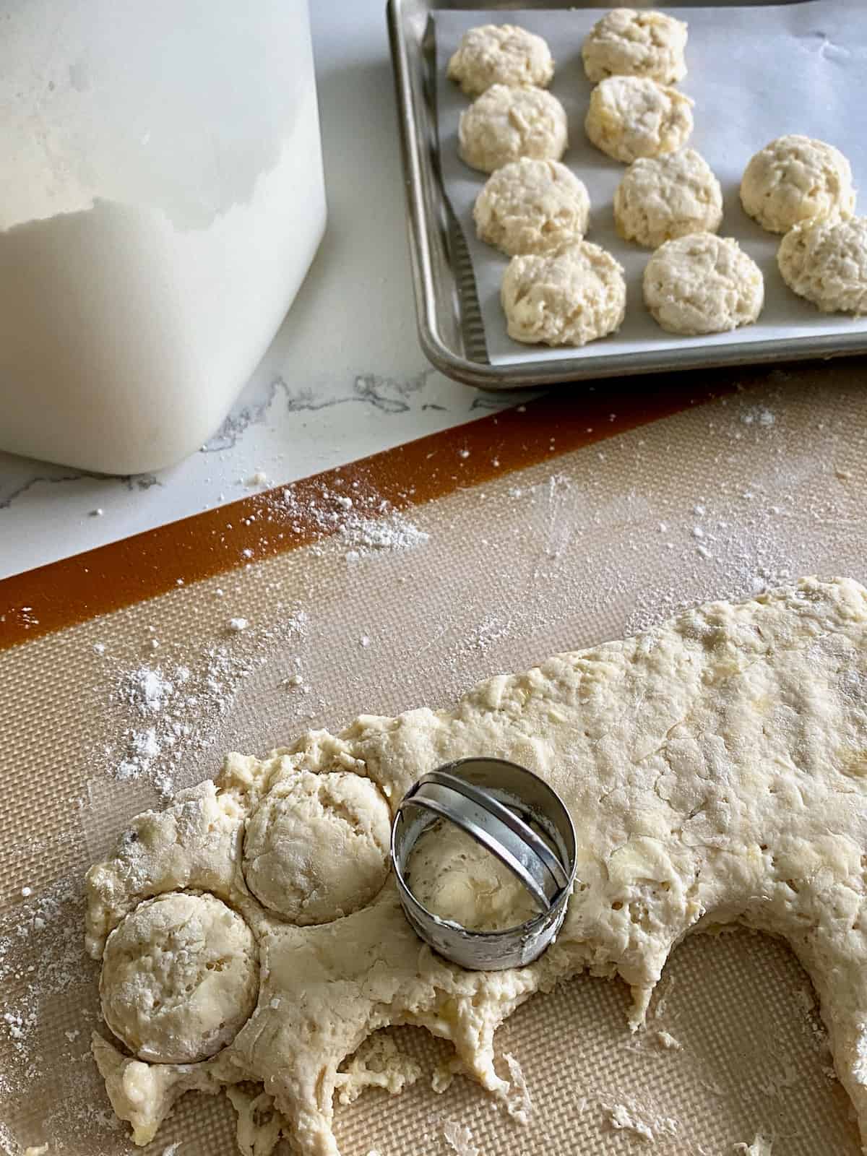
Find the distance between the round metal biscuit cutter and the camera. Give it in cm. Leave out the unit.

52.8

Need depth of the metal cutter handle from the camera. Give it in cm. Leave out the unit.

52.5

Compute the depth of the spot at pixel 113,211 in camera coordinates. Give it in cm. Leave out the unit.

58.2

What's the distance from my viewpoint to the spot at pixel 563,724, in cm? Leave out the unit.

60.0

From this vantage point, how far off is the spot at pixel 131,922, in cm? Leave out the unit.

56.1

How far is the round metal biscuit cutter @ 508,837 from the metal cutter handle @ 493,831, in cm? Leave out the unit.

0.6

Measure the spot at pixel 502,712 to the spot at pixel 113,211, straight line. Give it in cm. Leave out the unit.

23.9

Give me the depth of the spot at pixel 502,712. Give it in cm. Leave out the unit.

60.5

